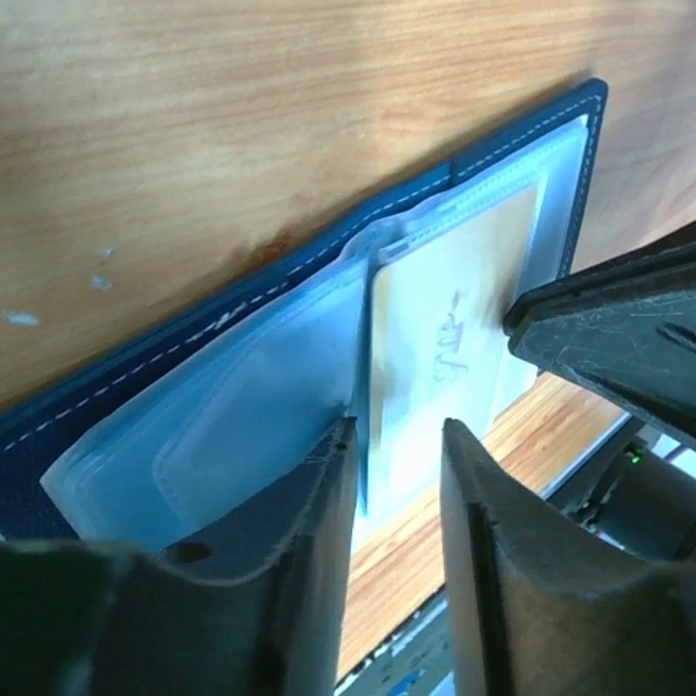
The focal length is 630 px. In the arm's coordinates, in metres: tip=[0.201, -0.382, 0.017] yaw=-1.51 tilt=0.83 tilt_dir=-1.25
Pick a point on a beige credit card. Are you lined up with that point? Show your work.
Beige credit card: pixel (442, 363)
Where the gripper would land if it went straight down: (383, 418)
Gap right in the image ≈ 0.020 m
Gap up in the image ≈ 0.006 m
Image right, in the arm's axes = (cos(yaw), sin(yaw)) = (cos(-1.51), sin(-1.51)) = (0.061, -0.998)
Image up, in the arm's axes = (-sin(yaw), cos(yaw)) = (0.998, 0.061)
Move = gap right × image right + gap up × image up = 0.020 × (0.061, -0.998) + 0.006 × (0.998, 0.061) = (0.007, -0.020) m
Target = tip + move = (0.201, -0.382) + (0.007, -0.020) = (0.208, -0.402) m
Distance to move = √(0.007² + (-0.020)²) = 0.021 m
Lined up (within 0.02 m)? 0.021 ≥ 0.02, so no
